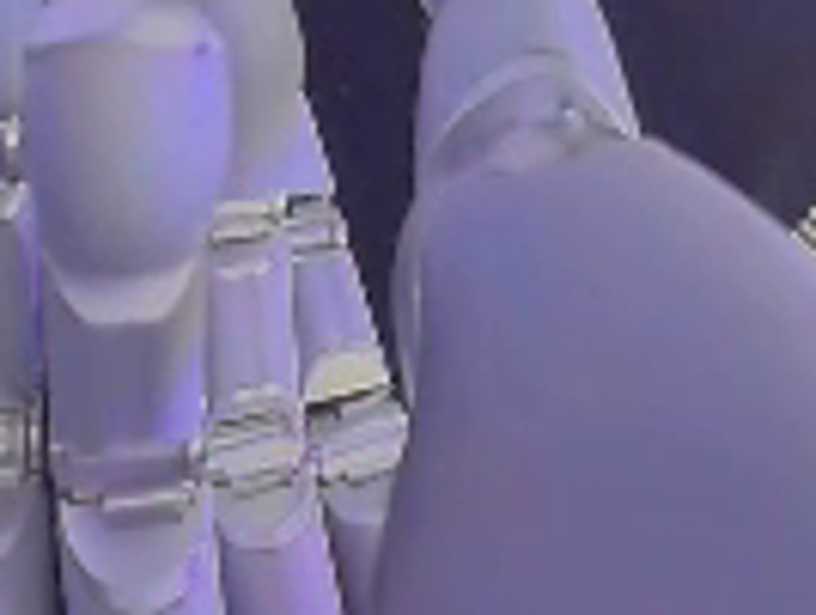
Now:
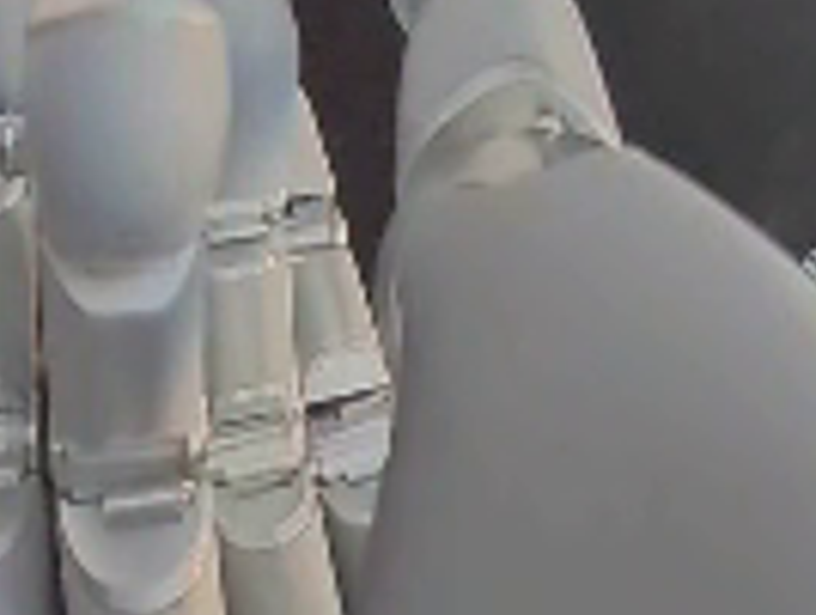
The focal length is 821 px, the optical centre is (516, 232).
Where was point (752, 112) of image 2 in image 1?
[757, 62]
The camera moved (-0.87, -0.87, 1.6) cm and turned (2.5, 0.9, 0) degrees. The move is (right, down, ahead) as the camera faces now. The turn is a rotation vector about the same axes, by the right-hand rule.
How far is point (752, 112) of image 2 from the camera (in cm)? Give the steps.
Match in image 1: (757, 62)
Lens distortion: too large to triangulate
Depth by eye ≈ 120.0 cm
